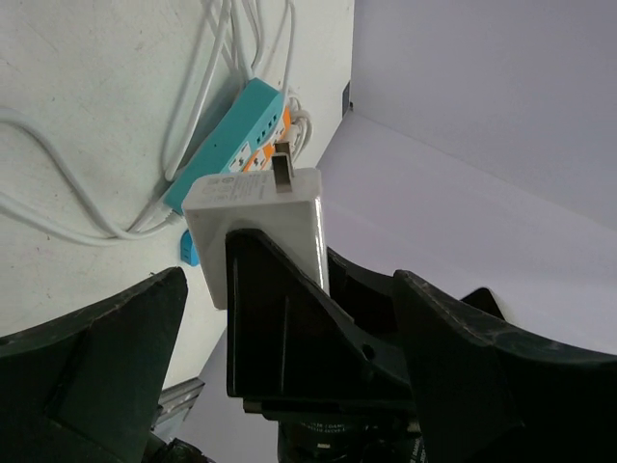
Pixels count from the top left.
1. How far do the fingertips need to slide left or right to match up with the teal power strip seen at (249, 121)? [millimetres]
Roughly 48 mm to the left for the teal power strip seen at (249, 121).
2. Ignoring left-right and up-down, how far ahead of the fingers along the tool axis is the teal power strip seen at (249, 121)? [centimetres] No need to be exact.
Still 24 cm.
